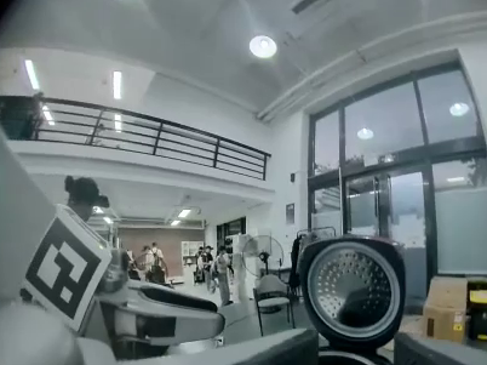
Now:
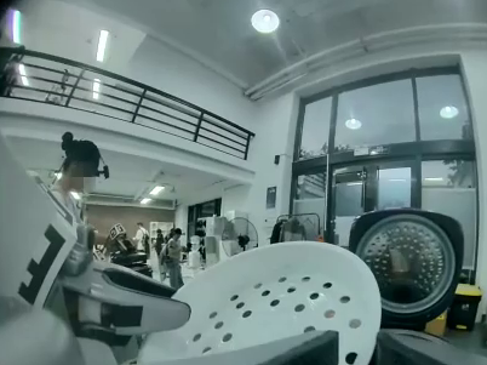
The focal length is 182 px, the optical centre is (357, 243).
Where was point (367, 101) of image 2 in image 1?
[374, 110]
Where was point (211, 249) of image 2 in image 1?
[238, 265]
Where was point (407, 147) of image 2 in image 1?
[415, 152]
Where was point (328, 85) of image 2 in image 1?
[334, 99]
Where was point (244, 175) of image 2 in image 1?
[263, 194]
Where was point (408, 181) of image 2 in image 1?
[421, 185]
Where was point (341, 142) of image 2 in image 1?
[353, 154]
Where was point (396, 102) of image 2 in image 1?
[402, 107]
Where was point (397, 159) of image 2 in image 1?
[407, 165]
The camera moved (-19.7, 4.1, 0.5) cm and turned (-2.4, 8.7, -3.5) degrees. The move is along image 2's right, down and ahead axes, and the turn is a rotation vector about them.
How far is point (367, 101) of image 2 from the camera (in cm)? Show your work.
Match in image 1: (374, 110)
Lens distortion: too large to triangulate
Depth ≈ 307.2 cm
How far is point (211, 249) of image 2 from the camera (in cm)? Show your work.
Match in image 1: (238, 265)
Lens distortion: too large to triangulate
Depth ≈ 366.2 cm
